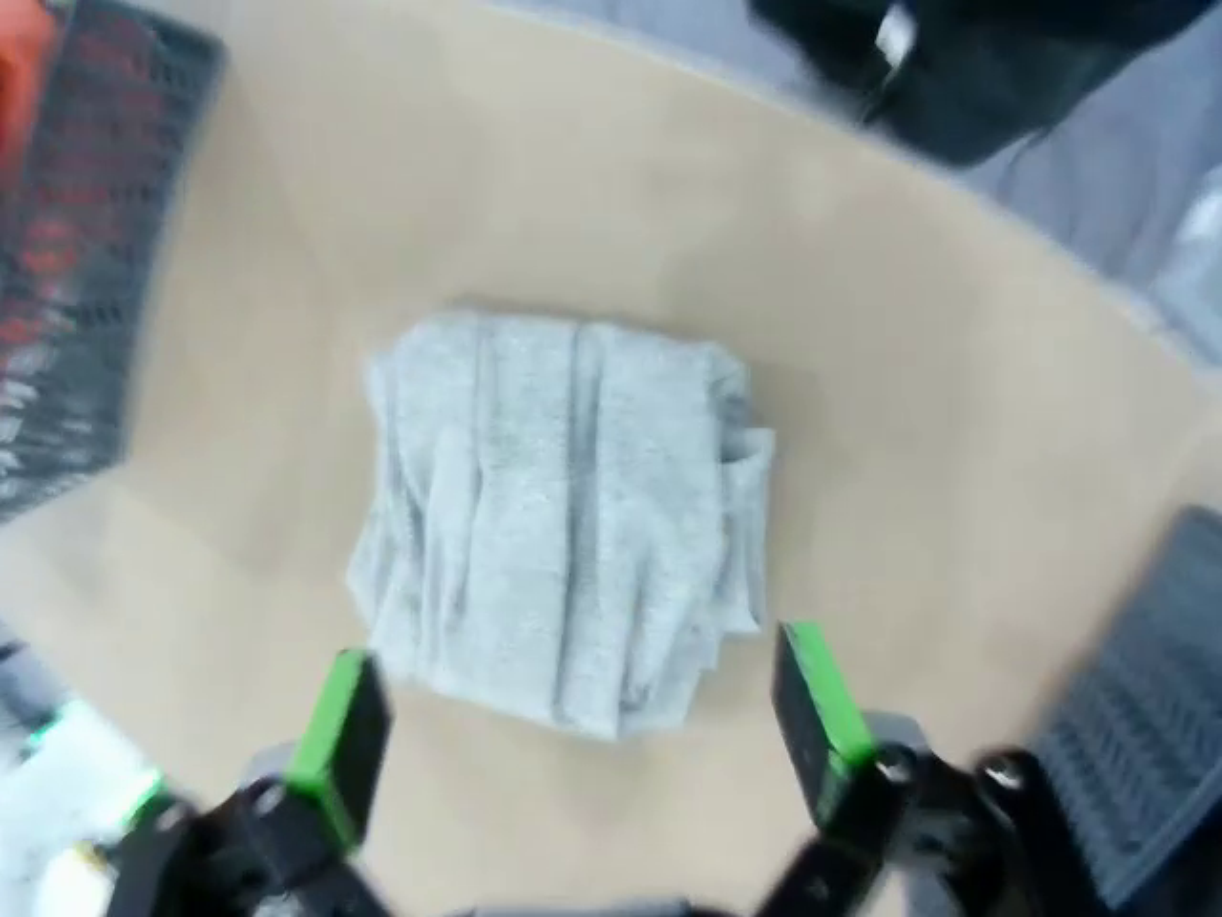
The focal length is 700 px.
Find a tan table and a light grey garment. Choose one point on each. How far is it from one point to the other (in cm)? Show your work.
Tan table: at (917, 423), depth ≈ 27.9 cm
Light grey garment: at (564, 522), depth ≈ 26.4 cm
Difference across the image ≈ 15.5 cm
Depth difference = 27.9 - 26.4 = 1.5 cm
Total distance = √(difference across the image² + depth difference²) = √(15.5² + 1.5²) = 15.6 cm
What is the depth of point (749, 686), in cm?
32.8
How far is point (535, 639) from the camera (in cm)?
27.6
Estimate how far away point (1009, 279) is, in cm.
25.4
